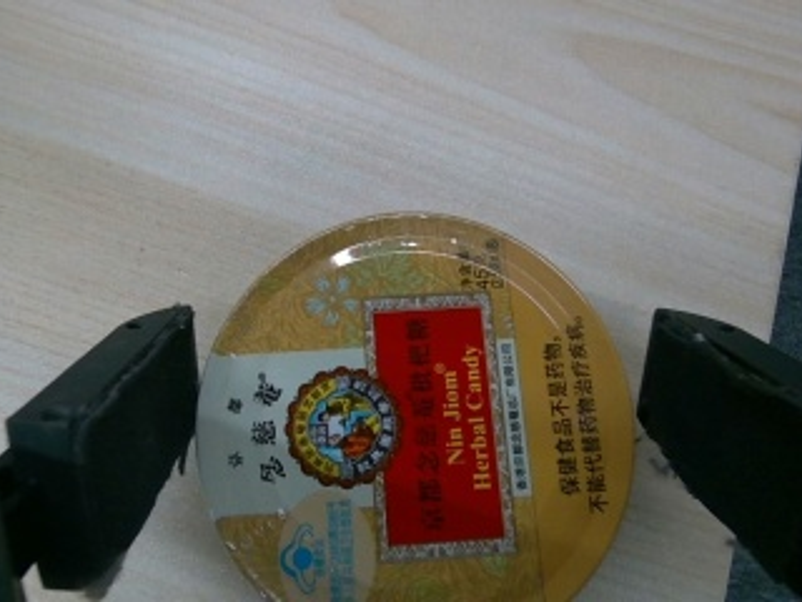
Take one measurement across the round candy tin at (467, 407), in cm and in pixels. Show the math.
Physical size ~ 6.9 cm
Endpoints: (199, 407), (630, 407)
Size in the image = 630 - 199 = 431 px
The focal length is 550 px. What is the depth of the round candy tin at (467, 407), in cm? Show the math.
Depth = focal length * physical size / size in the image = 550 * 6.9 / 431 = 8.8 cm
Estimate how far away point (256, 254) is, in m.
0.116
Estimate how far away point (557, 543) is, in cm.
8.3
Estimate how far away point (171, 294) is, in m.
0.114
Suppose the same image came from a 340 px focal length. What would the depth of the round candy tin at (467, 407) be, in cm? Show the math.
Depth = focal length * physical size / size in the image = 340 * 6.9 / 431 = 5.4 cm
